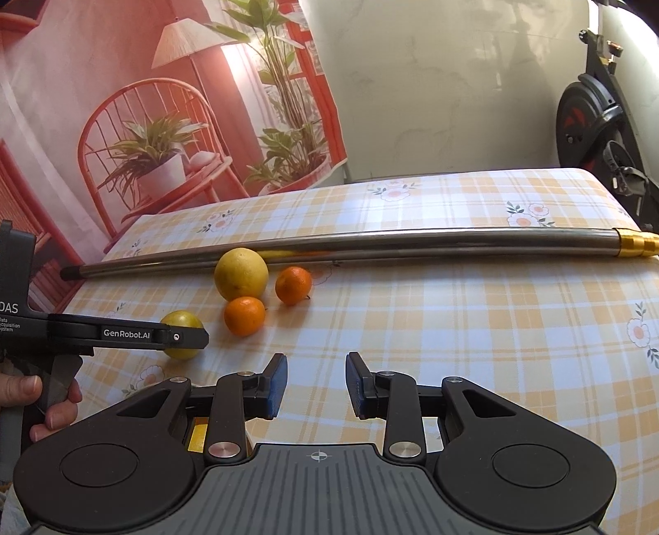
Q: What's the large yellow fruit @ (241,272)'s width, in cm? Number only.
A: 5.4
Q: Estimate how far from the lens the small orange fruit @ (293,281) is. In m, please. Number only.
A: 0.280
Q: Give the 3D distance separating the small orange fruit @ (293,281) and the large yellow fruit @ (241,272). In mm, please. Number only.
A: 51
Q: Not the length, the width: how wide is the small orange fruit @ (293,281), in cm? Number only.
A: 3.3
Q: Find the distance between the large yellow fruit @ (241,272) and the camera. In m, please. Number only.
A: 0.284
